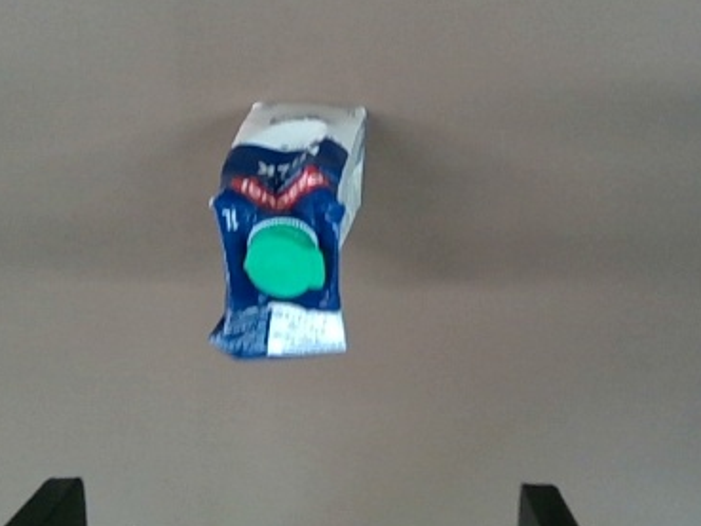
Side to side, the width of the green cap at [284, 264] is about 33 mm.
